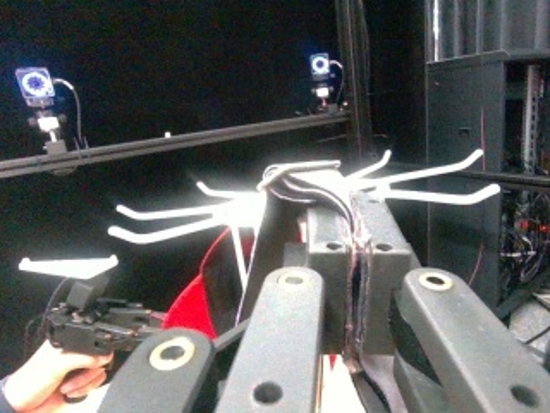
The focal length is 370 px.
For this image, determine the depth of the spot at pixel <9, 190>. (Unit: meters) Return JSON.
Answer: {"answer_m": 1.05}
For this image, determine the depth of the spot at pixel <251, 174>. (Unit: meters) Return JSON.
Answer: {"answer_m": 1.40}
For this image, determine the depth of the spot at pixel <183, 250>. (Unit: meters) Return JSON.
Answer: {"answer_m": 1.31}
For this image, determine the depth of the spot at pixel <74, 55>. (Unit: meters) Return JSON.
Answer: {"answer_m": 1.08}
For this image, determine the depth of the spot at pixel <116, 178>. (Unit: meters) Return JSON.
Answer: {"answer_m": 1.17}
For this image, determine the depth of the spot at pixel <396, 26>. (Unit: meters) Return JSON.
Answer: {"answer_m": 1.46}
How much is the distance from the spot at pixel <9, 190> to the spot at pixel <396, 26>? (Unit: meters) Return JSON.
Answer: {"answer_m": 1.43}
